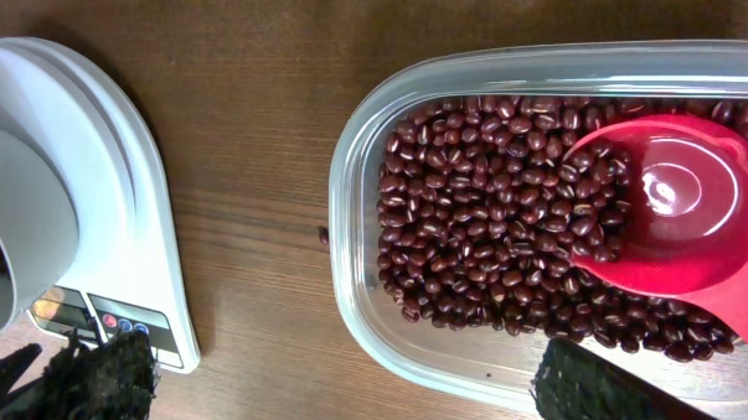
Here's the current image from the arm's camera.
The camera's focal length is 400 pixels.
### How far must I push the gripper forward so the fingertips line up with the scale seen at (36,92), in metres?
0.137 m

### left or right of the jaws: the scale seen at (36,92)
left

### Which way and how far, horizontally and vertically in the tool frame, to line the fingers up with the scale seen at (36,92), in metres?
left: 0.162 m, up: 0.040 m

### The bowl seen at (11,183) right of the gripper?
no

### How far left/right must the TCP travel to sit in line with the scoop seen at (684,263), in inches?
right: 4.2 in

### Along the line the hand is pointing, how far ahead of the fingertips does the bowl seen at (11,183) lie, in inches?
4.0 in

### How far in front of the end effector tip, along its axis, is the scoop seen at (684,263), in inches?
1.5 in

